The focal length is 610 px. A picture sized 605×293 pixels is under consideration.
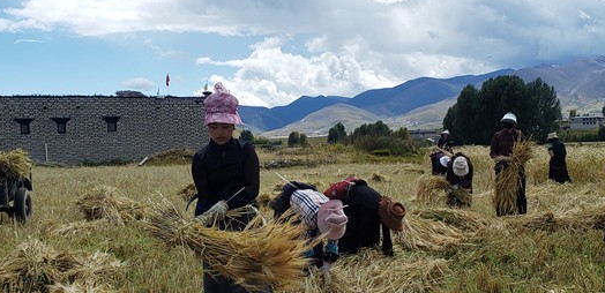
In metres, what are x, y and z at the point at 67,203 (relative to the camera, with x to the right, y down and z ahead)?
(-4.34, 1.06, 10.97)

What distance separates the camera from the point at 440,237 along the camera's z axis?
22.6 feet

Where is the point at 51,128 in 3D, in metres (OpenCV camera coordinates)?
(-15.89, -1.13, 37.70)

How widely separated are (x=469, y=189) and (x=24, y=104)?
109 ft

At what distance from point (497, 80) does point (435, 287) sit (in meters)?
69.8

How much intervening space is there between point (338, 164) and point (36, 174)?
13.6 metres

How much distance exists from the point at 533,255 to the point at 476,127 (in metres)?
66.1

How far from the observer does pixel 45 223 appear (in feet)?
27.8

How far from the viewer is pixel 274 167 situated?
1092 inches

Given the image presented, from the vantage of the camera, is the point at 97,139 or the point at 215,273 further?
the point at 97,139

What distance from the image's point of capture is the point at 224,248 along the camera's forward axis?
315 cm

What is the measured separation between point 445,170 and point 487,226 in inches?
120

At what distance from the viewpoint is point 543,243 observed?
255 inches

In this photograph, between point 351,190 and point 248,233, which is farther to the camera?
point 351,190

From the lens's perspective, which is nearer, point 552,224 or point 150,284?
point 150,284

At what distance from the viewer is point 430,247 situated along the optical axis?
260 inches

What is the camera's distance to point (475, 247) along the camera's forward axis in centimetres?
664

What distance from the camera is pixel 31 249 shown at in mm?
5590

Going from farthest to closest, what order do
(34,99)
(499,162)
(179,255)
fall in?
(34,99), (499,162), (179,255)

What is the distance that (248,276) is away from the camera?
3.19 metres

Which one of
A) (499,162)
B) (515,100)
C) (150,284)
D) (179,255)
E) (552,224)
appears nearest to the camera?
(150,284)

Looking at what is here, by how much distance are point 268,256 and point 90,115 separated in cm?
3821

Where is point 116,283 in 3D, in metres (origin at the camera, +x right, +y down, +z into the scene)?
(-1.69, 1.24, 5.38)
